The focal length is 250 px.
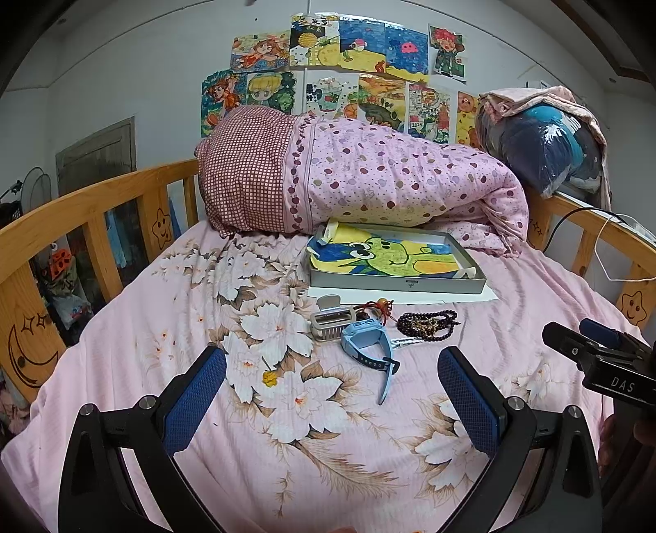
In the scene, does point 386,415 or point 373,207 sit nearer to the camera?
point 386,415

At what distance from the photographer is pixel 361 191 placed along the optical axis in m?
0.558

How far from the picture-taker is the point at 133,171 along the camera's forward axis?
1.061 metres

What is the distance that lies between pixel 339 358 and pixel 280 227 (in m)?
0.422

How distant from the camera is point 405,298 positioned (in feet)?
1.421

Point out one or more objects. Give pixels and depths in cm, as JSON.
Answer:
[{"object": "blue watch", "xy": [366, 342], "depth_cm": 31.9}, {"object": "grey tray", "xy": [395, 284], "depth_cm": 44.4}]

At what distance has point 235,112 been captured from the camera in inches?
25.49

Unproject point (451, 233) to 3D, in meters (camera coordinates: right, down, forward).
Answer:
(0.340, -0.118, 0.640)

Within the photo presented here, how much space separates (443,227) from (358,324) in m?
0.481

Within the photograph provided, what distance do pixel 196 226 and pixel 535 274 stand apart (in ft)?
2.962

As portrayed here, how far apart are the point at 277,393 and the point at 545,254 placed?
2.630ft

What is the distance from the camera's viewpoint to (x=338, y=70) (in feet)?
3.160

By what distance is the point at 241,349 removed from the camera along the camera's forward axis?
30.4 centimetres

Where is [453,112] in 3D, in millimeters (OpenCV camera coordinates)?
(711, -937, 1095)

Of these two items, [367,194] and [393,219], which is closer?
[367,194]

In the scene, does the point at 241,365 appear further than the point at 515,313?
No

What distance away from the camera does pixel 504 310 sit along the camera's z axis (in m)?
0.388

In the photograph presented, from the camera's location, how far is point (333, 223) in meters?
0.625
